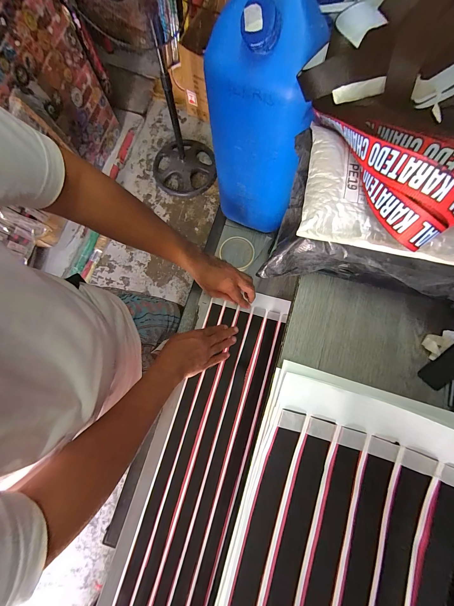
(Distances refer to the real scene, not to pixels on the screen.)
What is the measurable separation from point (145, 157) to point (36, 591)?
243.4 centimetres

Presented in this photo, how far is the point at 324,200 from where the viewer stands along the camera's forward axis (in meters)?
0.230

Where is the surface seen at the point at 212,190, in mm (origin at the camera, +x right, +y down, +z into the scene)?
(-95, -726, 1596)

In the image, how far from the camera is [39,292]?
0.267 meters

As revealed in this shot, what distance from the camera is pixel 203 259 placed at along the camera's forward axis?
0.529 meters

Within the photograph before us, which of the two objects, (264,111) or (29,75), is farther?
(29,75)

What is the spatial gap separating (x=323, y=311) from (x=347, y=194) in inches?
5.64

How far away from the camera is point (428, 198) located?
17.9 centimetres

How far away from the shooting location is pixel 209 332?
0.538 metres

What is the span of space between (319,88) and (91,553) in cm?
187.5

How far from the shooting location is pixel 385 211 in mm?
200

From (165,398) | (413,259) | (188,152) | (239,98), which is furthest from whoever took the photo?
(188,152)

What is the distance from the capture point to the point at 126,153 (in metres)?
1.670

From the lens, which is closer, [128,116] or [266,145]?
[266,145]

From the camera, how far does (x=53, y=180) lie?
304mm

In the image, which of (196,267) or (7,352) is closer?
(7,352)

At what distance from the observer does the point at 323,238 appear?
0.232 metres

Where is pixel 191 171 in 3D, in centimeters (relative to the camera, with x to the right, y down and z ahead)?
(-23.4, -85.5, 160.4)

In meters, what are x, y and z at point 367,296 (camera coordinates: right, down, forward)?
(0.183, -0.008, 0.322)

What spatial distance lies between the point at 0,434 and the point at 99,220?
290mm

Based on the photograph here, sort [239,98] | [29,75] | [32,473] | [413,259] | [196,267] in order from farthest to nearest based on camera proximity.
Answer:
[29,75]
[196,267]
[239,98]
[32,473]
[413,259]

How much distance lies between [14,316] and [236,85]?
38.4 cm

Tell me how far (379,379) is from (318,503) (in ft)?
0.500
